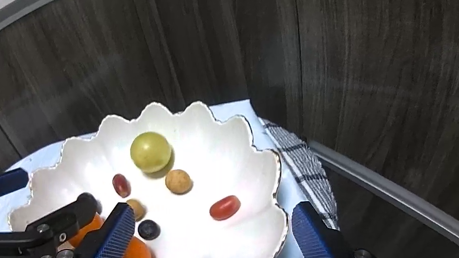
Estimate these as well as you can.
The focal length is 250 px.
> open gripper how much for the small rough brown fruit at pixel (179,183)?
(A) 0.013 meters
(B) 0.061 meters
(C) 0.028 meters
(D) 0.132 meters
(C)
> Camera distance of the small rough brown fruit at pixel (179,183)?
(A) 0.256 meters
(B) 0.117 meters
(A)
